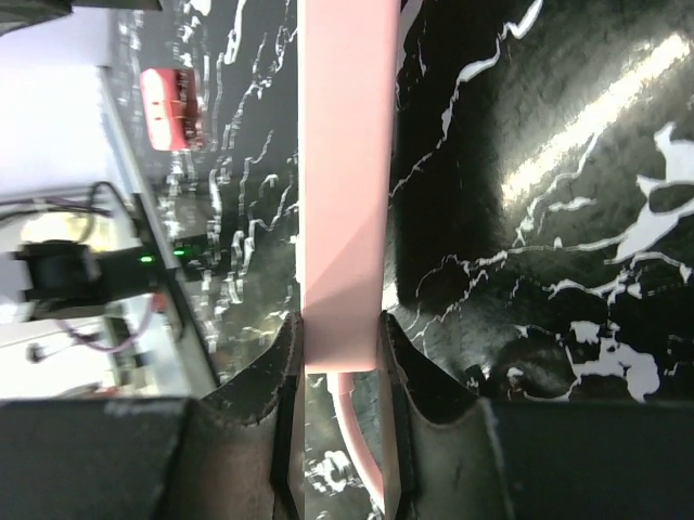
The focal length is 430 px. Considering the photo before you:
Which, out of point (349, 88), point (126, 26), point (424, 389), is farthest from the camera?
point (126, 26)

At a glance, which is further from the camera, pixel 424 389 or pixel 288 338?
pixel 288 338

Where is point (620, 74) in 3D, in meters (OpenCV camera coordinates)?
(0.062, -0.044, 0.097)

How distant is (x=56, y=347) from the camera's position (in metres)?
2.84

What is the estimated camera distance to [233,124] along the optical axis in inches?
10.88

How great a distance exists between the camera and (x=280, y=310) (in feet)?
0.93

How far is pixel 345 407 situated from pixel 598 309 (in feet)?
0.32

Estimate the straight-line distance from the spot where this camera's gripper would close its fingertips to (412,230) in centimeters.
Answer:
4.4

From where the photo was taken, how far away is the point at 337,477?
0.887 feet

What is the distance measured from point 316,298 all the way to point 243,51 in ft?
0.58

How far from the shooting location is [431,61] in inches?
5.49

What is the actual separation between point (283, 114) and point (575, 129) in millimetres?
154

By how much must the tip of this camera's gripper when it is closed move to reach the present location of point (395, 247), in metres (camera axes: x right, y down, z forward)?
(0.020, -0.026, 0.026)

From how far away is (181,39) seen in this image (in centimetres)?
31.8

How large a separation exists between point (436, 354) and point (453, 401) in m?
0.02

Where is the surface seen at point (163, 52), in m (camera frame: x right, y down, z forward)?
(-0.160, -0.180, 0.357)

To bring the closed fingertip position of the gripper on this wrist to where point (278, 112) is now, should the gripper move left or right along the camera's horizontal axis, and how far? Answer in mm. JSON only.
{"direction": "left", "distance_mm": 37}

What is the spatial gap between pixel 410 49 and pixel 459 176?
0.05 meters

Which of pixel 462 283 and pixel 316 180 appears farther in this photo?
pixel 462 283

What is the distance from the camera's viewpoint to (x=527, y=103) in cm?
11.7

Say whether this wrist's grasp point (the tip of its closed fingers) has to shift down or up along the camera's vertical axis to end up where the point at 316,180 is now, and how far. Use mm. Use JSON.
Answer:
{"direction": "up", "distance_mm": 44}

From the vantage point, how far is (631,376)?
4.36 inches

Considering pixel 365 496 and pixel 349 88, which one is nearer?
pixel 349 88

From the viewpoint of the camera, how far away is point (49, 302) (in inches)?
17.92

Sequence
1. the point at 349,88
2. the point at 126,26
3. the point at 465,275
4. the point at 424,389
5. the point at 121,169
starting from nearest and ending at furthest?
the point at 424,389, the point at 349,88, the point at 465,275, the point at 126,26, the point at 121,169

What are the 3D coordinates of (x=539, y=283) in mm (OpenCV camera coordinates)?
(56, 6, 126)

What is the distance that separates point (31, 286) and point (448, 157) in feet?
1.56
